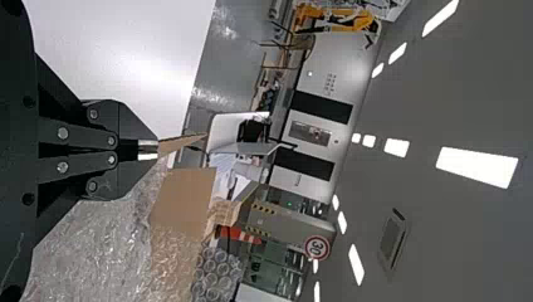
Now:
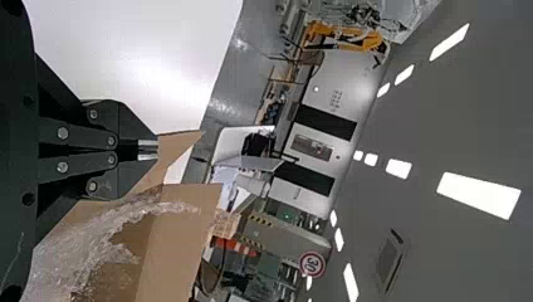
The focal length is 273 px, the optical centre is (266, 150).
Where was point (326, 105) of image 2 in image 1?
[321, 89]
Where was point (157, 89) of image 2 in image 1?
[138, 70]
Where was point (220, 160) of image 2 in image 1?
[215, 148]
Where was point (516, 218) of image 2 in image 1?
[514, 186]
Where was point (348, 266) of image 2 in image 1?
[353, 246]
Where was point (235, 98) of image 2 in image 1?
[228, 88]
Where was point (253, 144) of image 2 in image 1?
[248, 130]
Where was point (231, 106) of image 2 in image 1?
[225, 95]
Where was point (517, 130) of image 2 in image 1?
[512, 99]
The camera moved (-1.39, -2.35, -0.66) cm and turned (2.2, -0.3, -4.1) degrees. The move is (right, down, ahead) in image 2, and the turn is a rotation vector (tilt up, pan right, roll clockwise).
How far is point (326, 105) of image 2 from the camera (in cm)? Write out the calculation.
In image 1: (321, 89)
Lens distortion: small
With the camera's turn undone = (321, 89) rotated by (-2.2, 0.3, 4.1) degrees = (326, 104)
Shift in y = 104 - 105 = -1 px, too small to triangulate
Depth by eye: about 1042.7 cm
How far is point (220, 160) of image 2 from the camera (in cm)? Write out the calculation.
In image 1: (215, 148)
Lens distortion: small
With the camera's turn undone = (215, 148) rotated by (-2.2, 0.3, 4.1) degrees = (216, 155)
Shift in y = 155 - 160 = -5 px, too small to triangulate
Depth by eye: about 113.8 cm
